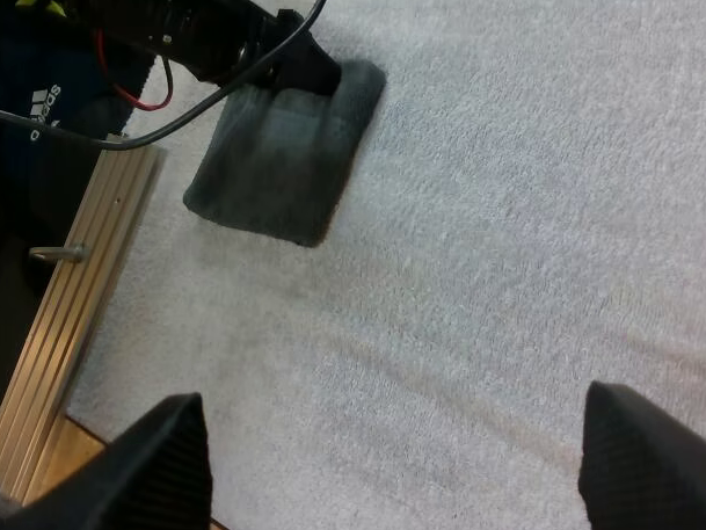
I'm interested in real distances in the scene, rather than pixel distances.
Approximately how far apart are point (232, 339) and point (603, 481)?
480mm

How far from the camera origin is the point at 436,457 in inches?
17.18

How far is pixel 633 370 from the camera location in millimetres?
379

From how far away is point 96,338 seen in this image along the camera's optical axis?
0.678 m

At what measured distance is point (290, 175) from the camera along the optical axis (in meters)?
0.517

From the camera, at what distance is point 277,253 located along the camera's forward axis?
56.3 centimetres

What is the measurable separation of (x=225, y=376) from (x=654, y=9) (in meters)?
0.394

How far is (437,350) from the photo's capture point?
0.456 metres

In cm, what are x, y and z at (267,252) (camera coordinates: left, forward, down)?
(6.9, 57.0, -1.0)

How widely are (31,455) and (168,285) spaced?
0.209 metres

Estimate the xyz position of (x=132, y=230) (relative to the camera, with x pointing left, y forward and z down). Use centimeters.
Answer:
(21.1, 68.3, -3.3)

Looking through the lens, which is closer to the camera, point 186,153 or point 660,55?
point 660,55

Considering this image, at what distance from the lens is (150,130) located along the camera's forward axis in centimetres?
71.9

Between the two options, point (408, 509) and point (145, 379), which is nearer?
point (408, 509)

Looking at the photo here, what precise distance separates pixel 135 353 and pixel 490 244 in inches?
13.72

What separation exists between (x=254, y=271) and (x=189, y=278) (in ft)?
0.251

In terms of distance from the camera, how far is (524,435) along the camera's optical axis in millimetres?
407

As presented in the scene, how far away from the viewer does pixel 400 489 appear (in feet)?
1.459

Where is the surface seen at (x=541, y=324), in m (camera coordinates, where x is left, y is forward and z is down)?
(-0.112, 0.418, 0.035)

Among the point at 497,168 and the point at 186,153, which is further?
the point at 186,153

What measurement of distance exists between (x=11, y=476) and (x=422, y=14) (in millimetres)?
553
